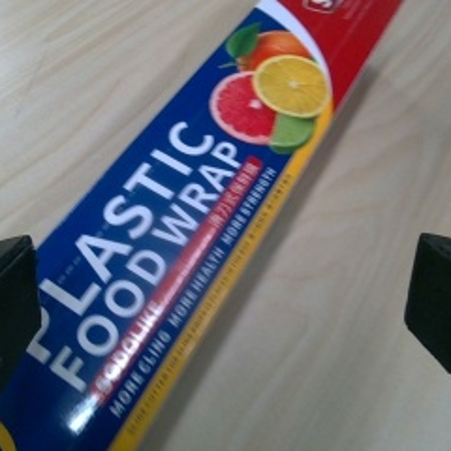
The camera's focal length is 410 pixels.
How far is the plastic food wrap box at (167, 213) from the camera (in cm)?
14.2
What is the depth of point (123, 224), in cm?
13.7
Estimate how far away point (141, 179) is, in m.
0.144
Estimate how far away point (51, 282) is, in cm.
11.5
